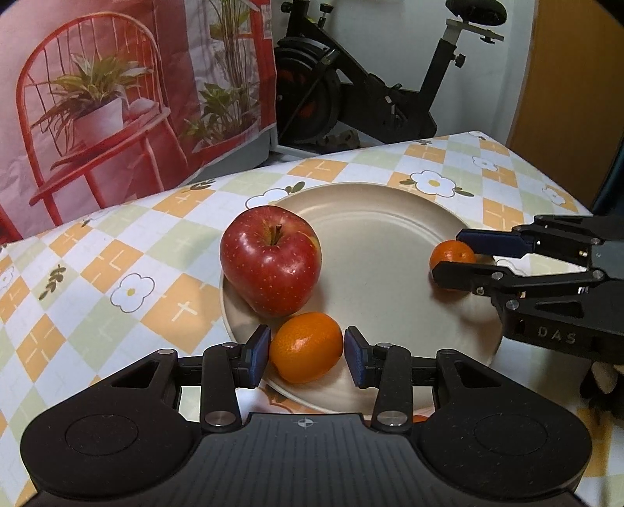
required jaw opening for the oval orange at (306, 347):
3.9 centimetres
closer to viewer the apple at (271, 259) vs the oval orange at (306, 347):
the oval orange
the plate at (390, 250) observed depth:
22.7 centimetres
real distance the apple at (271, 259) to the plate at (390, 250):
11.2 centimetres
